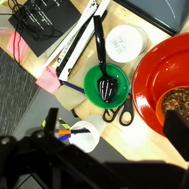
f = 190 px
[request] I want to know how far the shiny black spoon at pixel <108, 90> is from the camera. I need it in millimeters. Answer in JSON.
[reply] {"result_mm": 507}
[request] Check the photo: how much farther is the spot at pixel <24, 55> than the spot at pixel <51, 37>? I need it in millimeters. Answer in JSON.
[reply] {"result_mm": 91}
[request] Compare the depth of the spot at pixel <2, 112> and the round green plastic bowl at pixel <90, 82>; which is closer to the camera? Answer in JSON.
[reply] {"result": "round green plastic bowl at pixel <90, 82>"}
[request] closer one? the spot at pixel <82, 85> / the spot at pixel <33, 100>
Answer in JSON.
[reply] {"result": "spot at pixel <82, 85>"}
